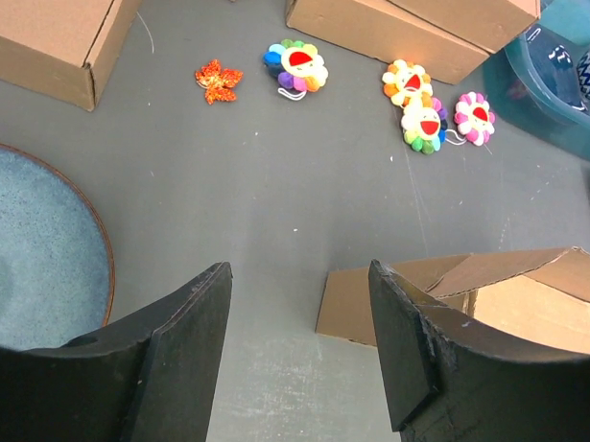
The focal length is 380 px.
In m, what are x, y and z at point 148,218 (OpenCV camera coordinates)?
(-0.127, -0.003, 0.324)

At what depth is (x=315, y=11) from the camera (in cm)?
41.4

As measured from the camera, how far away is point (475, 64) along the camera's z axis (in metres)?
0.485

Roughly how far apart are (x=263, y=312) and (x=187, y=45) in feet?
0.905

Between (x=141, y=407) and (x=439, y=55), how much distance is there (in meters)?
0.517

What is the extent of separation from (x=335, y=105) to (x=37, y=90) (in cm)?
29.0

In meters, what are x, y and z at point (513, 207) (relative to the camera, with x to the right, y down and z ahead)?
(0.304, -0.019, 0.516)

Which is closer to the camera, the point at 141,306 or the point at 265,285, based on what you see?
the point at 141,306

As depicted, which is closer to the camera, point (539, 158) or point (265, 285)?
point (265, 285)

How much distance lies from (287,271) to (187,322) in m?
0.270

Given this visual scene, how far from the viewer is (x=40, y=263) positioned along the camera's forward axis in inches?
10.76

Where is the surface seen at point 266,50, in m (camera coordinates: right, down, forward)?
(-0.032, -0.189, 0.415)

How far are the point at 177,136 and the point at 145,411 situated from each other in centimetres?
31.6

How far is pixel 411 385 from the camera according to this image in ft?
0.305

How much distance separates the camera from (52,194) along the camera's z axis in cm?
27.9

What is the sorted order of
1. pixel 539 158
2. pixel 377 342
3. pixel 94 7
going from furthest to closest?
pixel 539 158 > pixel 94 7 > pixel 377 342

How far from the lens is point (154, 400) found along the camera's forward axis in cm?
7.5

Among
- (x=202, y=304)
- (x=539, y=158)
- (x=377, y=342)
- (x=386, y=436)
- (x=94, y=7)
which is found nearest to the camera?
(x=202, y=304)

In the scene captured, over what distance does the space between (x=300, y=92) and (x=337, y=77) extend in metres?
0.063

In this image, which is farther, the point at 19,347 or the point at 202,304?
the point at 19,347

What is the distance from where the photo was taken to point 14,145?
29.7 cm

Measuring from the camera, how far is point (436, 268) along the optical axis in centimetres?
22.7

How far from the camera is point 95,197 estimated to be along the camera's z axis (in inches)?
12.27
